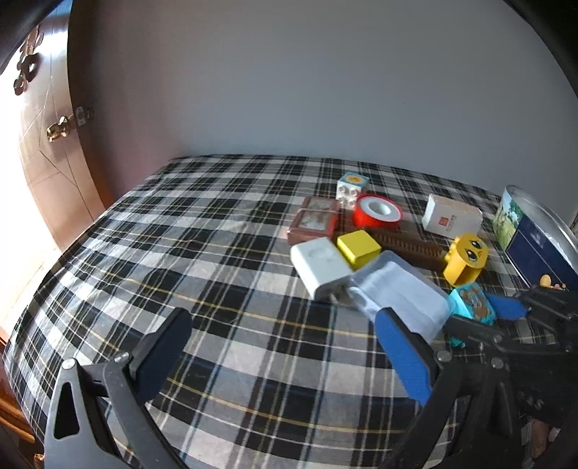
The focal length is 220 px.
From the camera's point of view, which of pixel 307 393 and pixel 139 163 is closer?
pixel 307 393

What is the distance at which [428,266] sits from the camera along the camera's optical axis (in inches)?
7.11

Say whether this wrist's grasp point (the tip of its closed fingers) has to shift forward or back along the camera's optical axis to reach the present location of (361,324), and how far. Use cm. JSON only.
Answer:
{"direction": "forward", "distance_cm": 1.9}

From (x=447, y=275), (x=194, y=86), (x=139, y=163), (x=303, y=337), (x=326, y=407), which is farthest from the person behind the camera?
(x=139, y=163)

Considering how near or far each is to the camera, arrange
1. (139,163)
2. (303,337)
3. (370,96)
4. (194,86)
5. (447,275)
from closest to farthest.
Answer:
(303,337) < (447,275) < (370,96) < (194,86) < (139,163)

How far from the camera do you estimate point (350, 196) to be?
25.8 cm

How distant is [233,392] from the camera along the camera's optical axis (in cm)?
11.5

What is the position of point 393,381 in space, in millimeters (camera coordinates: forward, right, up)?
(112, 73, -89)

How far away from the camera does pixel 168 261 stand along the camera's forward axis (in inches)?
8.10

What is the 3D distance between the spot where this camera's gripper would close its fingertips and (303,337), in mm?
35

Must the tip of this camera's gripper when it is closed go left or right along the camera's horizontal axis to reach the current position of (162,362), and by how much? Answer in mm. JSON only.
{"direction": "left", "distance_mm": 47}

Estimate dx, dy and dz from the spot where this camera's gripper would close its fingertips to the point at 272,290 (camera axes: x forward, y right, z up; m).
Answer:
(0.047, -0.008, -0.001)

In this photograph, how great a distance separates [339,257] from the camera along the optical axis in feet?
0.565

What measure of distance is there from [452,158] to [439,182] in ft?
0.226

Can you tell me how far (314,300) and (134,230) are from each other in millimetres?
248

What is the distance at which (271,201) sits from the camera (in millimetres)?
281

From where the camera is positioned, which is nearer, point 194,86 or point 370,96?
point 370,96

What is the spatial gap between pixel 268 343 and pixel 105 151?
2.522ft

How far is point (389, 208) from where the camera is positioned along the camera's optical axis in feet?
0.737

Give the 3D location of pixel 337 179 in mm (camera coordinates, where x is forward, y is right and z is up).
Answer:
(332, 88, 108)

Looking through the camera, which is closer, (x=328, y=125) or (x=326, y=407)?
(x=326, y=407)

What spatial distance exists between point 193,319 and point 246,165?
0.313 meters

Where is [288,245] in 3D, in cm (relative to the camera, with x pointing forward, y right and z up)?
(21.7, 0.6, 0.1)

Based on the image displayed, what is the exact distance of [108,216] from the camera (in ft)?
0.947

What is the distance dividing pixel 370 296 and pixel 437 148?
0.388 metres

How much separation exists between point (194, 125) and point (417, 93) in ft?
1.536

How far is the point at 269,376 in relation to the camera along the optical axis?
0.406ft
